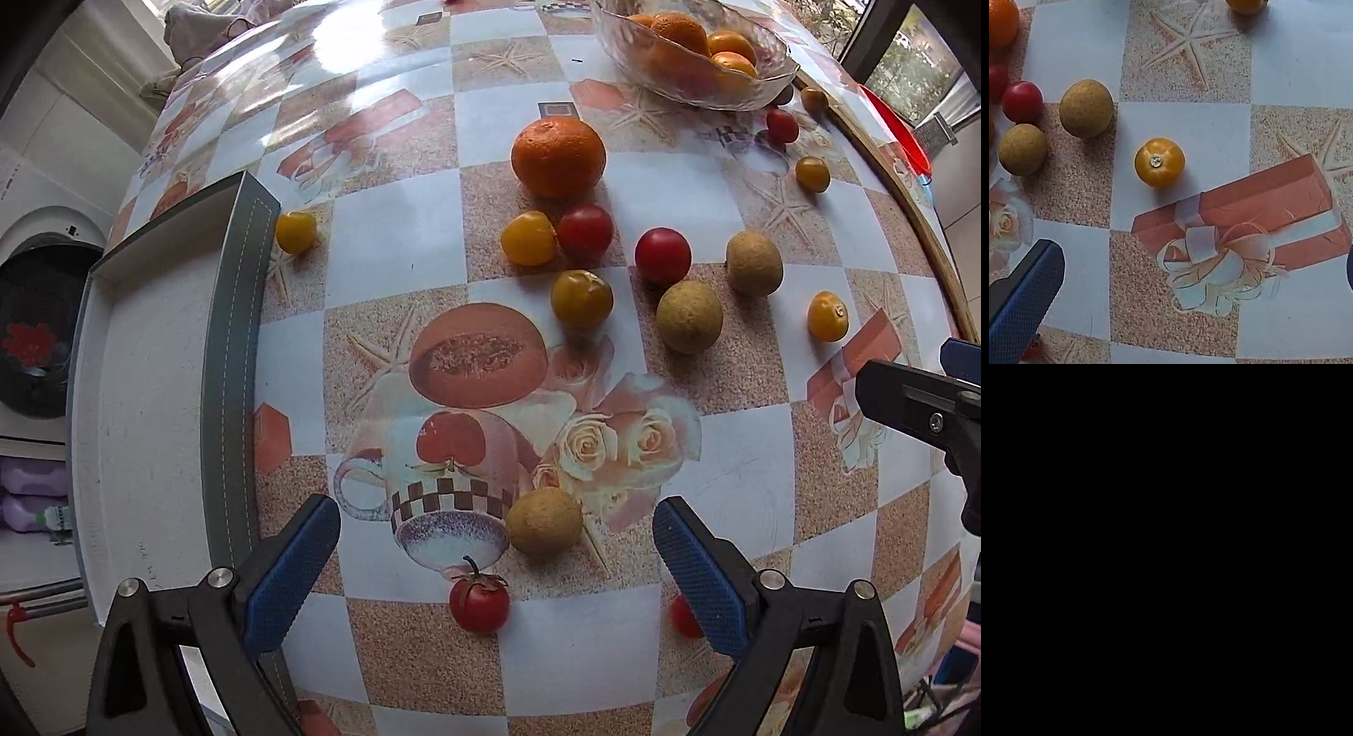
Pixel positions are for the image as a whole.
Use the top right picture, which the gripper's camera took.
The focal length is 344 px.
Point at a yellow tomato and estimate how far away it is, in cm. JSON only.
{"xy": [1159, 161], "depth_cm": 14.2}
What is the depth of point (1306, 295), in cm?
14.7
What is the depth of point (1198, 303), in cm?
15.3
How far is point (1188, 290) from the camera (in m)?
0.154
